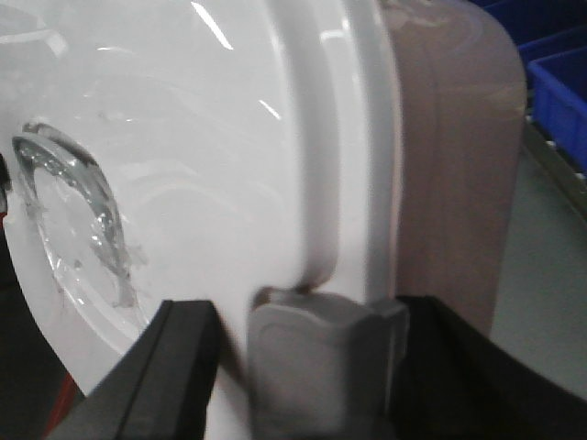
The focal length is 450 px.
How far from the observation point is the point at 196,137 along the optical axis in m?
0.10

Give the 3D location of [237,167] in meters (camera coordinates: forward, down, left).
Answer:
(0.099, -0.008, 0.012)

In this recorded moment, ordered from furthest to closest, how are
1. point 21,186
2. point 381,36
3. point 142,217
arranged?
point 21,186 > point 142,217 > point 381,36

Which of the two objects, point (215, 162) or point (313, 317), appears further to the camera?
point (215, 162)

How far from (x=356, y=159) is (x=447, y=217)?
31mm

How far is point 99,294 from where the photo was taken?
7.73 inches

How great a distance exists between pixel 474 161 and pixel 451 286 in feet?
0.10

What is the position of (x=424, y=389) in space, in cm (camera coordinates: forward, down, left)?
(7.8, 3.2, -2.3)

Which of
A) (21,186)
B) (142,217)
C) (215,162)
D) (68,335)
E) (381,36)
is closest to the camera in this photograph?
(381,36)

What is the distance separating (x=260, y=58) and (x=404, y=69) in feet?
0.09

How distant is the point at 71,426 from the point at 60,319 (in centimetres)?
24.8

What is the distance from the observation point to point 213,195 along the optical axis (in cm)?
10.8

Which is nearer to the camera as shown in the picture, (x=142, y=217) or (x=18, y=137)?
(x=142, y=217)

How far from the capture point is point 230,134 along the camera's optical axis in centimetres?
9.7

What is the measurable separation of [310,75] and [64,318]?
0.26 metres

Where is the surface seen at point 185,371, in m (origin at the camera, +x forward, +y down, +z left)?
(0.083, 0.030, 0.019)

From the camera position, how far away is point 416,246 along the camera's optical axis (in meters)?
0.10

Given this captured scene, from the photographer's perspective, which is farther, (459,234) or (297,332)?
(459,234)

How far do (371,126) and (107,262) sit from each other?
12.6cm

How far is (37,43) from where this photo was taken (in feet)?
0.51

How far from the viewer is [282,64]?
0.08 metres

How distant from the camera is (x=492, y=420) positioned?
70 millimetres

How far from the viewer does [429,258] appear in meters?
0.10
